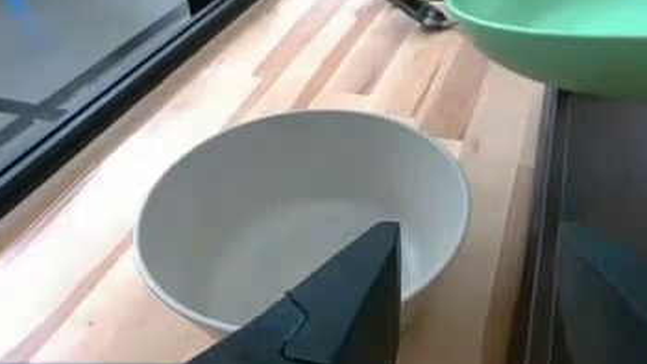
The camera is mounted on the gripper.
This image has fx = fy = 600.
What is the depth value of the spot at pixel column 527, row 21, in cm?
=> 29.1 centimeters.
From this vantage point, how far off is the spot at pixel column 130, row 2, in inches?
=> 117.0 inches.
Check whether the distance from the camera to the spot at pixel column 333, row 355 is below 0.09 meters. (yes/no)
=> Yes.
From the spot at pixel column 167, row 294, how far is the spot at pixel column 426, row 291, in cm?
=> 11.4 centimeters.
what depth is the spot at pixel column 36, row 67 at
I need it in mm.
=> 2529 millimeters.
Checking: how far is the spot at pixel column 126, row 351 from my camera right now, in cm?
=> 34.3 centimeters.
